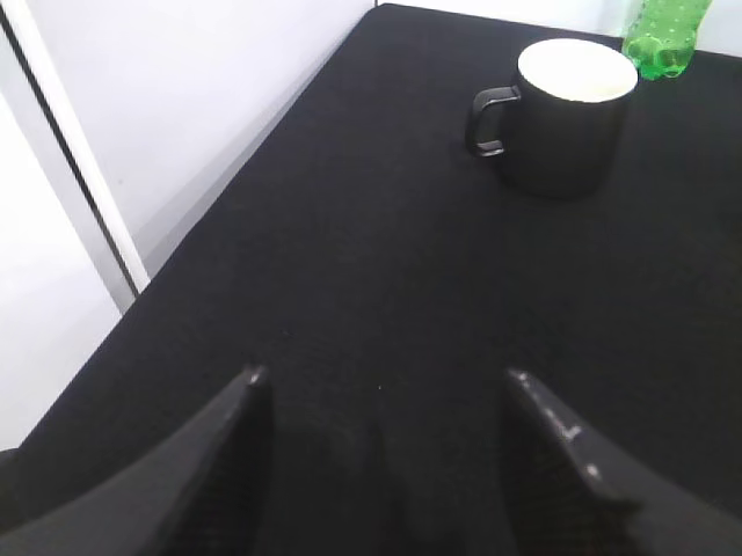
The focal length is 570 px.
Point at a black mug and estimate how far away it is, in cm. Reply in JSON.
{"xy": [565, 103], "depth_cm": 37.6}
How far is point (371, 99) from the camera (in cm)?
51.6
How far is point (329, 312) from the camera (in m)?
0.35
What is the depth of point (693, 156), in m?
0.46
